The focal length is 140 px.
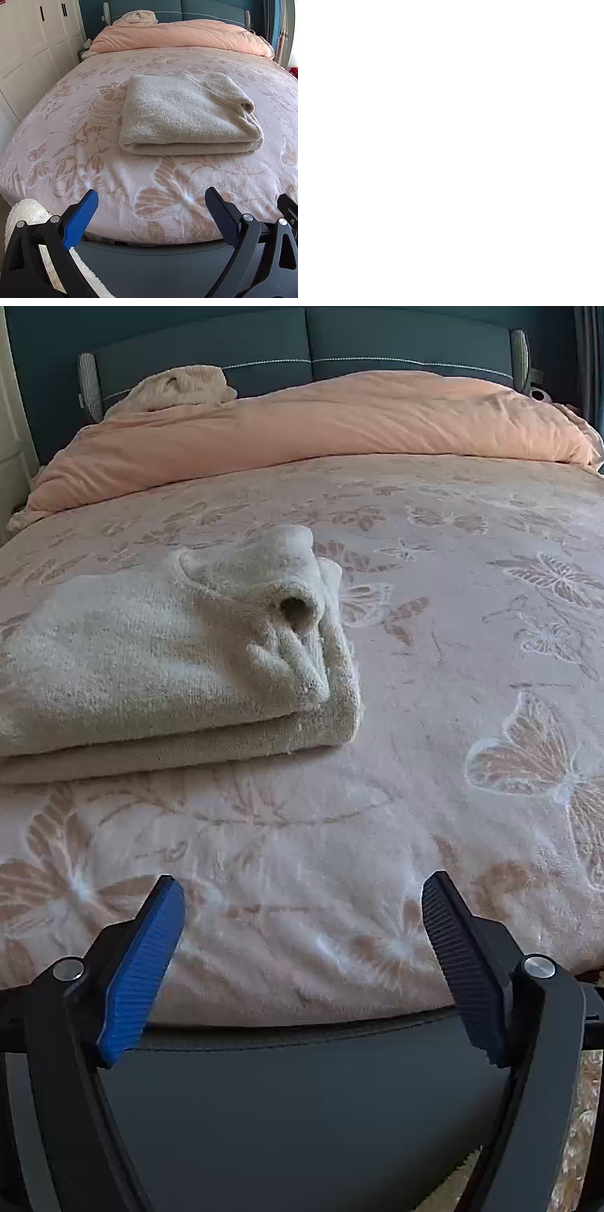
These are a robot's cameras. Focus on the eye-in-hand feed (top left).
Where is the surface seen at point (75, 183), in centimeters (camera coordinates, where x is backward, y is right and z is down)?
(-21.2, -12.5, 5.9)

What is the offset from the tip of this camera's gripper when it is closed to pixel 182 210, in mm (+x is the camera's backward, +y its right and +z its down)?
(-51, 46, 52)

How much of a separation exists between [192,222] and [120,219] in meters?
0.102

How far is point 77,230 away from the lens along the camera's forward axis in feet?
0.230

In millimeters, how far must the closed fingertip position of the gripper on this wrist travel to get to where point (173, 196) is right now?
78

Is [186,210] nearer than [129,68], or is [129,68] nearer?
[186,210]

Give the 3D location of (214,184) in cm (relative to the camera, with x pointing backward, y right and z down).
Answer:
(-19.4, 9.8, 5.4)

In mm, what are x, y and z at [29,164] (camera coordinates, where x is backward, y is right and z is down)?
(-243, -283, 35)

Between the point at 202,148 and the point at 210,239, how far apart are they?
0.485 ft

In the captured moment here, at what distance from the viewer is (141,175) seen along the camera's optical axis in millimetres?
215

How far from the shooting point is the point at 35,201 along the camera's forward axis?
0.612 feet

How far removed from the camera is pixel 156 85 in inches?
10.14

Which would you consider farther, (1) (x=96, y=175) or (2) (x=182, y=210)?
(1) (x=96, y=175)

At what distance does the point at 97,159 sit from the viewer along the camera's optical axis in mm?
240

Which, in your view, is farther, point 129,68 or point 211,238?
point 129,68

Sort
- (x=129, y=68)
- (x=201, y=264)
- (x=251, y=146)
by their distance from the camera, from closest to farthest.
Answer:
(x=201, y=264) → (x=251, y=146) → (x=129, y=68)

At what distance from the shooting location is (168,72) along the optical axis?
18.33 inches

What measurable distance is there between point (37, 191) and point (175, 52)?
2.849 feet

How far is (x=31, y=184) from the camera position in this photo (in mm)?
212

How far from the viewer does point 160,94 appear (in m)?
0.236

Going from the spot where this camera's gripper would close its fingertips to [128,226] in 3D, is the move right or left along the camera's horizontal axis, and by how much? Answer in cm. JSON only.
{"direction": "left", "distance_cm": 3.1}

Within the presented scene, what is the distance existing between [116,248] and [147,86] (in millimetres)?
293

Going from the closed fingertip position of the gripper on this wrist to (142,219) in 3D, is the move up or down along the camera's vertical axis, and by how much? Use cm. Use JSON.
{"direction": "down", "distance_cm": 6.4}

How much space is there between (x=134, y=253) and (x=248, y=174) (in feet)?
0.745

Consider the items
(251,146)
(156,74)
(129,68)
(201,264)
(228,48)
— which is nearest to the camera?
(201,264)

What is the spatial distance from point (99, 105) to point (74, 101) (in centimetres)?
11.5

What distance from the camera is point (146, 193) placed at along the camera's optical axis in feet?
0.652
